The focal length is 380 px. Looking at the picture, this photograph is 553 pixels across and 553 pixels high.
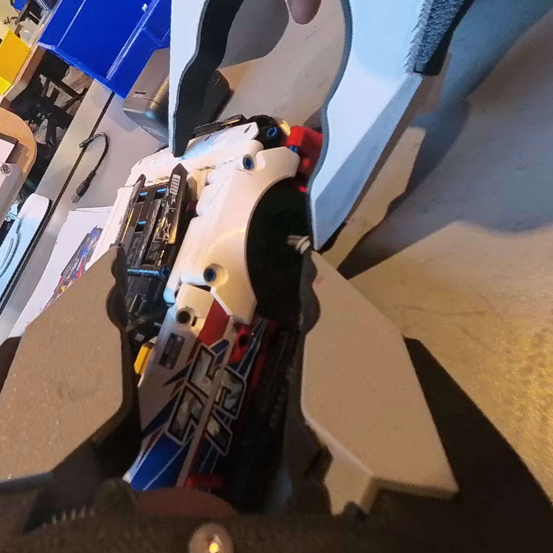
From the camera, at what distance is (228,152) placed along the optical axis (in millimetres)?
161

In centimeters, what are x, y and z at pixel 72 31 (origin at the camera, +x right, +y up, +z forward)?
(-30.8, 36.5, 52.4)

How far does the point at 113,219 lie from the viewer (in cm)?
20.1

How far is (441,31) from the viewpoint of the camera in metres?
0.102

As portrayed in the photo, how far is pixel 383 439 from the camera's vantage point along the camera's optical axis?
0.071 metres

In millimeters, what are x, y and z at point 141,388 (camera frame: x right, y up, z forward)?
(-49, -40, 127)

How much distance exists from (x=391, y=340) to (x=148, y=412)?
84mm

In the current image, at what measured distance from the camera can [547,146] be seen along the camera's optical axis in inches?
5.54

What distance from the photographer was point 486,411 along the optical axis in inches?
4.64

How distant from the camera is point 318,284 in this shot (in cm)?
11.3

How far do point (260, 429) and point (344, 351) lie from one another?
0.074 metres

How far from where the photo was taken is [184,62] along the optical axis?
0.488ft

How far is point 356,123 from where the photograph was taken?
12.0 centimetres

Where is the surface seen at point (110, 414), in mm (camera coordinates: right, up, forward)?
(-32, -26, 66)

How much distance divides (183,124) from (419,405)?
0.147 metres
